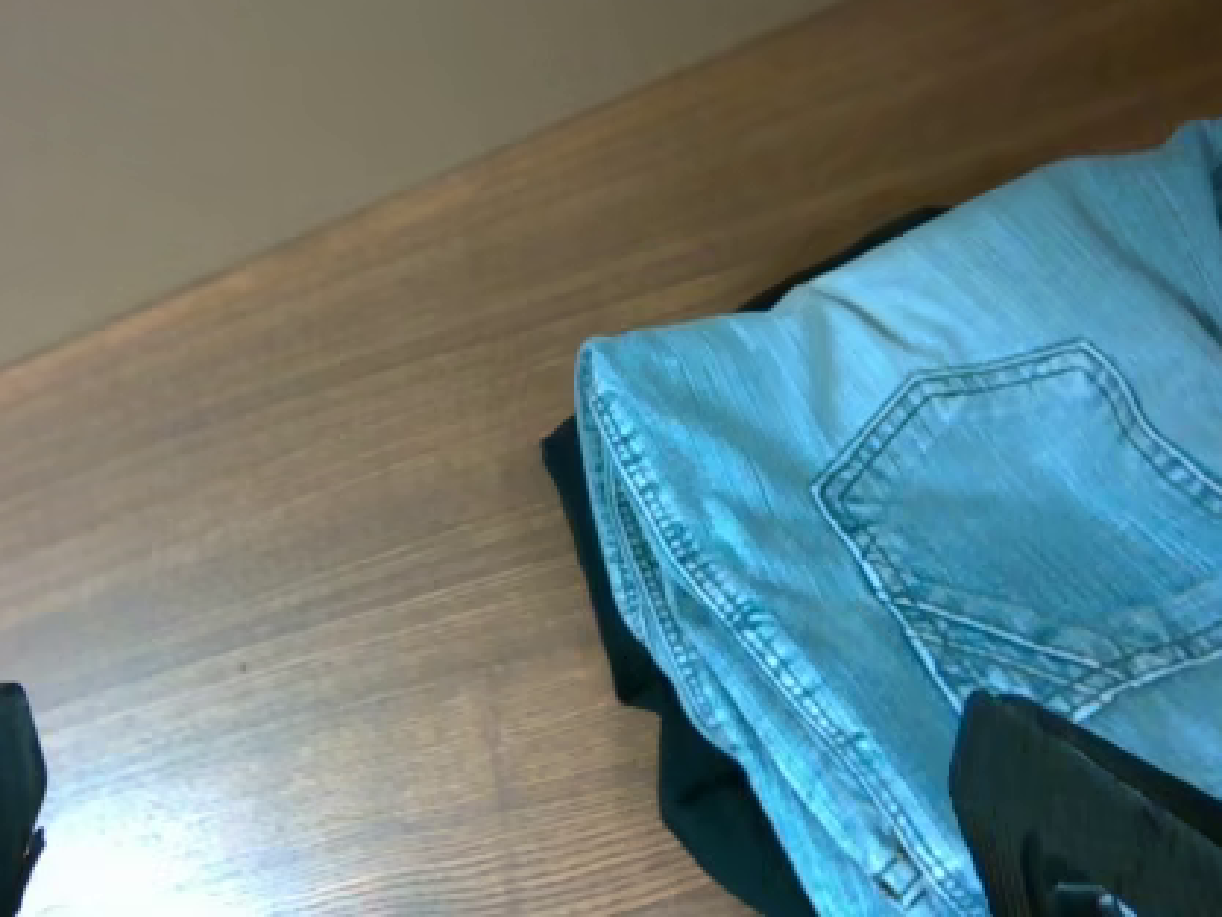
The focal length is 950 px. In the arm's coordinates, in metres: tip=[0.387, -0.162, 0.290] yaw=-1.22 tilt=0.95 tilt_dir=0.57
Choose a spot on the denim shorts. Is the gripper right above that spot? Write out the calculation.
Denim shorts: at (997, 537)
Going straight down, the gripper lands at: (745, 846)
Gap right in the picture ≈ 0.093 m
Gap up in the picture ≈ 0.092 m
Picture right, in the arm's axes = (cos(yaw), sin(yaw)) = (cos(-1.22), sin(-1.22)) = (0.344, -0.939)
Picture up, in the arm's axes = (-sin(yaw), cos(yaw)) = (0.939, 0.344)
Move = gap right * picture right + gap up * picture up = 0.093 * (0.344, -0.939) + 0.092 * (0.939, 0.344) = (0.118, -0.056) m
Target = tip + move = (0.387, -0.162) + (0.118, -0.056) = (0.505, -0.218) m
Length of the move = sqrt(0.118^2 + (-0.056)^2) = 0.131 m
Lined up (within 0.02 m)? 0.131 >= 0.02, so no
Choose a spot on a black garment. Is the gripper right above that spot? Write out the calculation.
Black garment: at (719, 771)
Going straight down, the gripper lands at: (745, 846)
Gap right in the picture ≈ -0.006 m
Gap up in the picture ≈ 0.022 m
Picture right, in the arm's axes = (cos(yaw), sin(yaw)) = (cos(-1.22), sin(-1.22)) = (0.344, -0.939)
Picture up, in the arm's axes = (-sin(yaw), cos(yaw)) = (0.939, 0.344)
Move = gap right * picture right + gap up * picture up = -0.006 * (0.344, -0.939) + 0.022 * (0.939, 0.344) = (0.019, 0.013) m
Target = tip + move = (0.387, -0.162) + (0.019, 0.013) = (0.406, -0.149) m
Length of the move = sqrt(0.019^2 + 0.013^2) = 0.023 m
Lined up (within 0.02 m)? 0.023 >= 0.02, so no
